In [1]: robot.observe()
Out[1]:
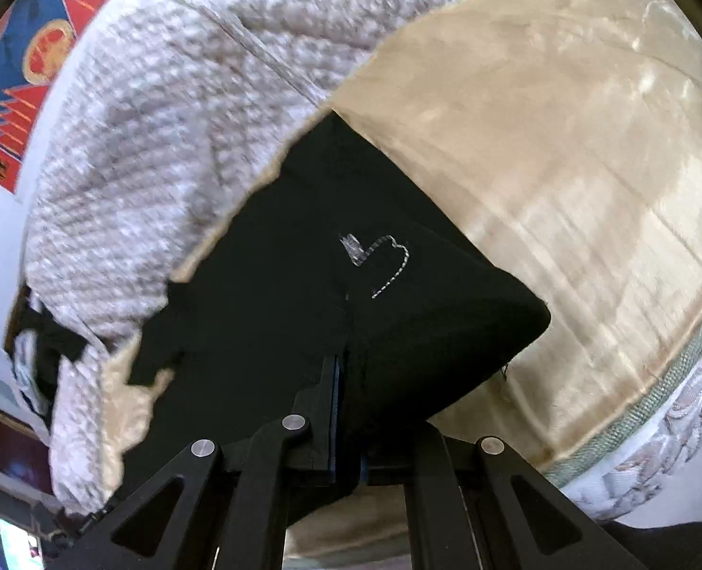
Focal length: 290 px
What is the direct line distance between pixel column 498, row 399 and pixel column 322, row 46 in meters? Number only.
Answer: 0.516
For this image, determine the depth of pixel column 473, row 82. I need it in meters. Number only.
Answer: 0.170
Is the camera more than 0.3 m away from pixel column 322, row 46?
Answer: yep
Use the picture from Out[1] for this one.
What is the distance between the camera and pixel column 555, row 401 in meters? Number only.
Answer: 0.078
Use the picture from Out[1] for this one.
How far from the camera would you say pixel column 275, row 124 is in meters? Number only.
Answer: 0.432
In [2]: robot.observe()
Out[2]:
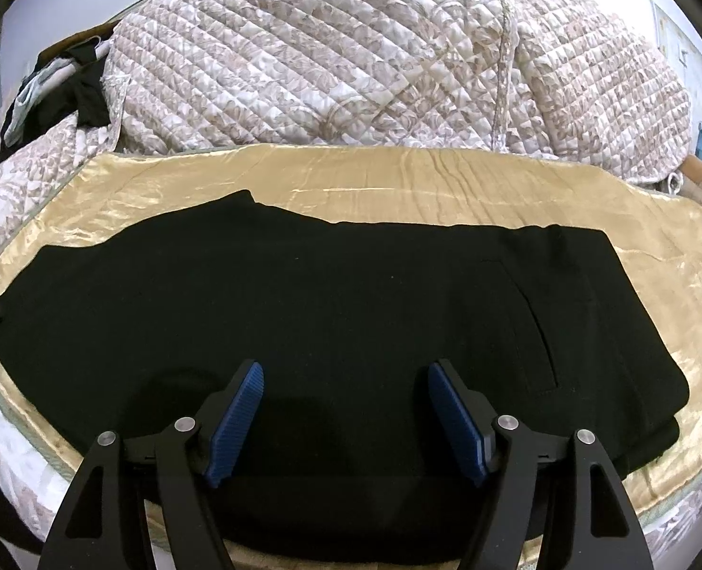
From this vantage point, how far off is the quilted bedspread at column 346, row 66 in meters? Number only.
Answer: 0.365
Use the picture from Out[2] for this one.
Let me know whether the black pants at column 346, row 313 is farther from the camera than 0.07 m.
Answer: yep
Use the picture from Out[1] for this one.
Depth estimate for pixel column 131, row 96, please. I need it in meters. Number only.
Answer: 0.288
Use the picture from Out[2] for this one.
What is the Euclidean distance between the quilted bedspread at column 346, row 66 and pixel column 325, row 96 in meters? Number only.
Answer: 0.061
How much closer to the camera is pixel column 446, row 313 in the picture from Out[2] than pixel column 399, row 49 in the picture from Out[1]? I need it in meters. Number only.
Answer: 0.140
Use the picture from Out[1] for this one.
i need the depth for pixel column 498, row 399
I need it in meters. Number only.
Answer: 0.094
